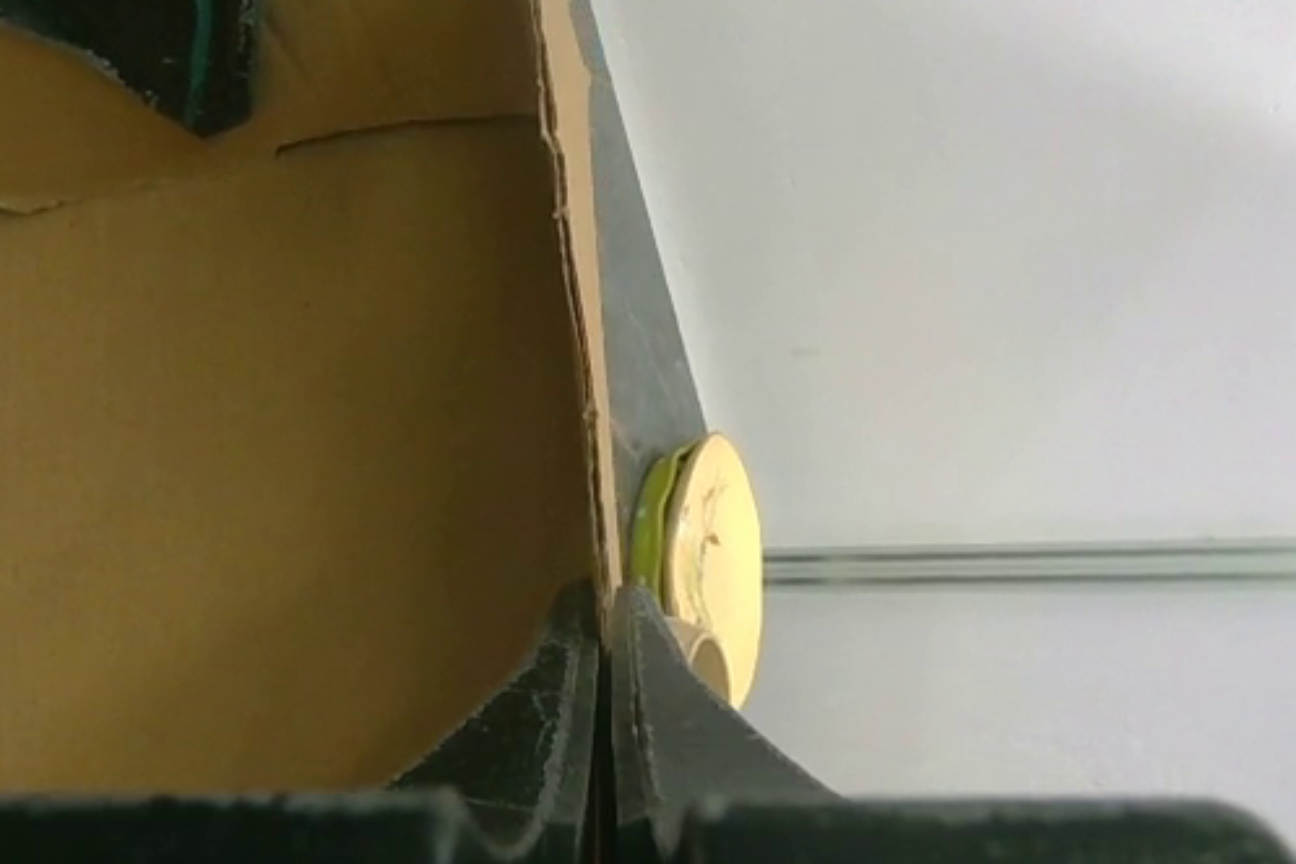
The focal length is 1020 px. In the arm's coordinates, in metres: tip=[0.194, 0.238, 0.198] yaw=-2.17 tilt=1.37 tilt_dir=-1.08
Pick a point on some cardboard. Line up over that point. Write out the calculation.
Cardboard: at (204, 480)
Where the gripper would land: (96, 619)
Error right in the picture ≈ 0.008 m
Error up in the picture ≈ 0.027 m
Picture right, in the arm's axes = (cos(yaw), sin(yaw)) = (cos(-2.17), sin(-2.17)) = (-0.564, -0.826)
Picture up, in the arm's axes = (-sin(yaw), cos(yaw)) = (0.826, -0.564)
Move = error right × picture right + error up × picture up = 0.008 × (-0.564, -0.826) + 0.027 × (0.826, -0.564) = (0.018, -0.022) m
New position = tip + move = (0.194, 0.238) + (0.018, -0.022) = (0.212, 0.216) m
Length of the move = √(0.018² + (-0.022)²) = 0.028 m
Already lined up (within 0.02 m)? 0.028 ≥ 0.02, so no
